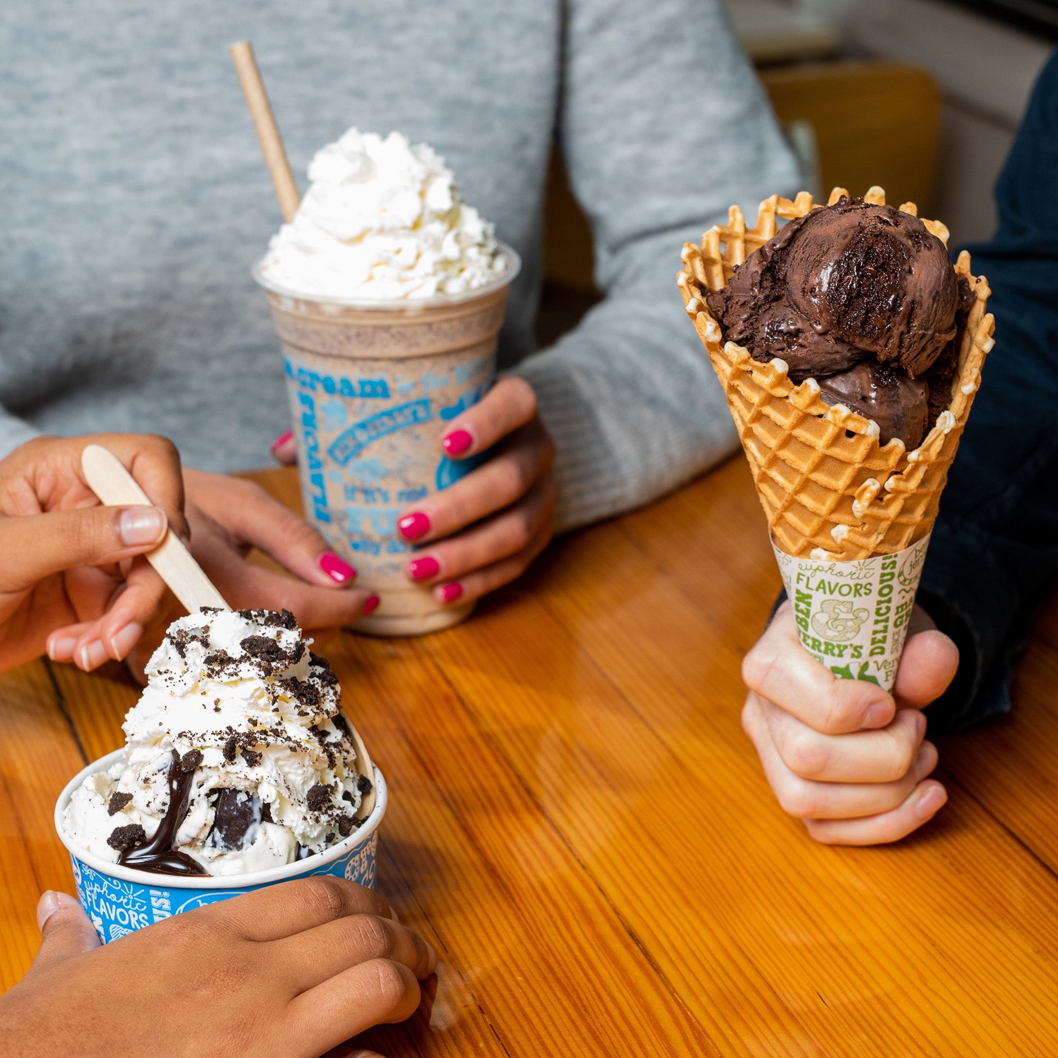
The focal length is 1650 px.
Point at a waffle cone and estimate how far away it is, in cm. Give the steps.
Pixel: (824, 438)
Endpoints: (729, 210), (897, 549)
Size in the image = √((897 - 729)² + (549 - 210)²) = 378 px
Real size ≈ 12.2 cm
Depth = focal length · real size / size in the image = 1650 · 12.2 / 378 = 53.3 cm
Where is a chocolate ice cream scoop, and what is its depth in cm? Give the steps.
Pixel: (845, 293)
Endpoints: (709, 306), (954, 282)
Size in the image = √((954 - 709)² + (306 - 282)²) = 246 px
Real size ≈ 7.7 cm
Depth = focal length · real size / size in the image = 1650 · 7.7 / 246 = 51.6 cm
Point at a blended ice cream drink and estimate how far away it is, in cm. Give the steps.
Pixel: (385, 349)
Endpoints: (381, 633), (385, 138)
Size in the image = √((385 - 381)² + (633 - 138)²) = 495 px
Real size ≈ 19.5 cm
Depth = focal length · real size / size in the image = 1650 · 19.5 / 495 = 65.0 cm
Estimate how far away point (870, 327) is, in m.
0.510
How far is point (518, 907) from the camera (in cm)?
54.0
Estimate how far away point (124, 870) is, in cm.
47.0
